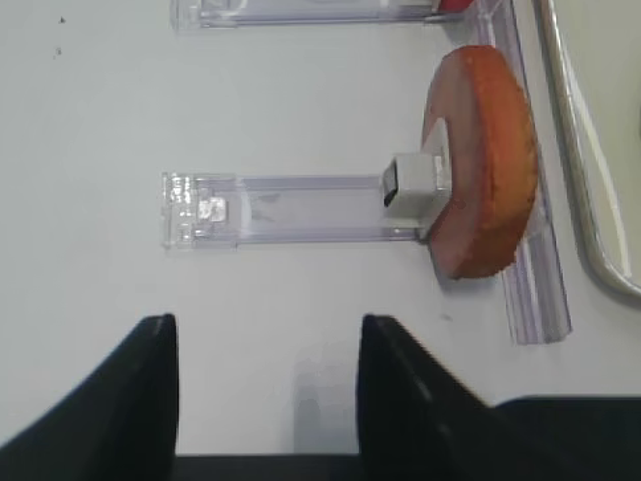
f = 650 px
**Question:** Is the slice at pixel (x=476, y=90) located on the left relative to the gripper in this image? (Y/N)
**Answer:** N

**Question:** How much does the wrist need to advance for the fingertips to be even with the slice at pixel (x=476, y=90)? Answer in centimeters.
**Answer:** 13.3

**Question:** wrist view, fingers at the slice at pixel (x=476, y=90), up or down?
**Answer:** up

